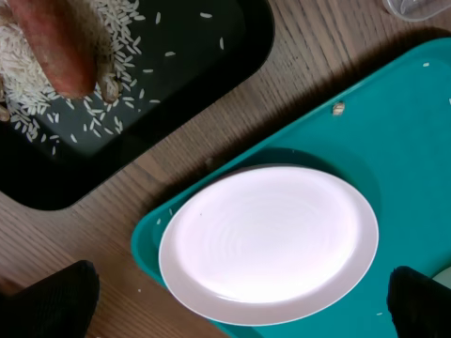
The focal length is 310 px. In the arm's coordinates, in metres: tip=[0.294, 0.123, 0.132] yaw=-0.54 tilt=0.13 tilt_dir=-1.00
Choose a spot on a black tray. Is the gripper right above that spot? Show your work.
Black tray: at (43, 179)
Spot straight below the gripper: (220, 119)
Gap right in the picture ~ -0.121 m
Gap up in the picture ~ -0.032 m
Picture right, in the arm's axes = (cos(yaw), sin(yaw)) = (cos(-0.54), sin(-0.54)) = (0.858, -0.514)
Picture up, in the arm's axes = (-sin(yaw), cos(yaw)) = (0.514, 0.858)
Move = gap right * picture right + gap up * picture up = -0.121 * (0.858, -0.514) + (-0.032) * (0.514, 0.858) = (-0.120, 0.035) m
Goal = tip + move = (0.294, 0.123) + (-0.120, 0.035) = (0.174, 0.158) m
Distance to move = sqrt((-0.120)**2 + 0.035**2) = 0.125 m
Lined up (within 0.02 m)? 0.125 >= 0.02, so no
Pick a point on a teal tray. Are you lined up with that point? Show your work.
Teal tray: at (395, 145)
Spot straight below the gripper: (220, 119)
Gap right in the picture ~ 0.137 m
Gap up in the picture ~ -0.024 m
Picture right, in the arm's axes = (cos(yaw), sin(yaw)) = (cos(-0.54), sin(-0.54)) = (0.858, -0.514)
Picture up, in the arm's axes = (-sin(yaw), cos(yaw)) = (0.514, 0.858)
Move = gap right * picture right + gap up * picture up = 0.137 * (0.858, -0.514) + (-0.024) * (0.514, 0.858) = (0.105, -0.091) m
Goal = tip + move = (0.294, 0.123) + (0.105, -0.091) = (0.399, 0.032) m
Distance to move = sqrt(0.105**2 + (-0.091)**2) = 0.139 m
Lined up (within 0.02 m)? 0.139 >= 0.02, so no
